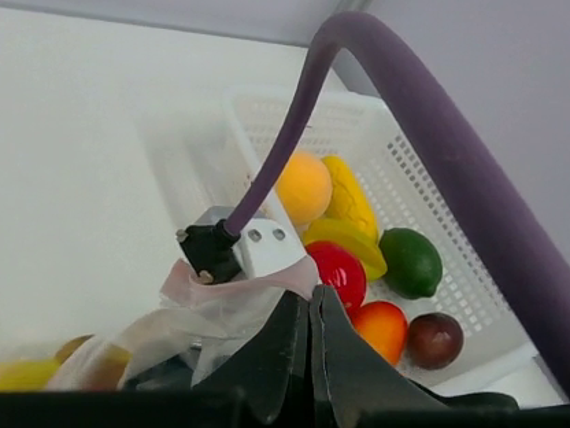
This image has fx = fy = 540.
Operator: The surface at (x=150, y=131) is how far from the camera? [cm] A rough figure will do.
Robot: Roughly 59 cm
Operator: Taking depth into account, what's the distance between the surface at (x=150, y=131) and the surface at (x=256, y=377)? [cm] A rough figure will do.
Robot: Roughly 53 cm
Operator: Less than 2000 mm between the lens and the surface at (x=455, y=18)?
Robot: Yes
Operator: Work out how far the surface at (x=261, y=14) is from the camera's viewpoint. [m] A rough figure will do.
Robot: Roughly 0.81 m
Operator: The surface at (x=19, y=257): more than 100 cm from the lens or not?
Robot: No
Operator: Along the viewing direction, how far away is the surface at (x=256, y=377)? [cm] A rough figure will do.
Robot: Roughly 8 cm
